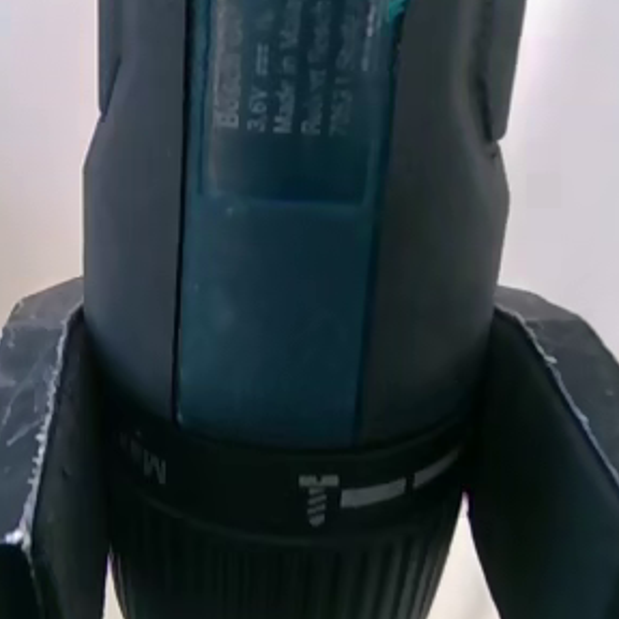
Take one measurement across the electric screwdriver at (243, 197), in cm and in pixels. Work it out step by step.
Actual size ≈ 3.5 cm
Endpoints: (86, 193), (505, 206)
Size in the image = √((505 − 86)² + (206 − 193)²) = 419 px
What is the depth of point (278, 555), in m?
0.072
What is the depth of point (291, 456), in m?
0.068
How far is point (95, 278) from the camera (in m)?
0.074
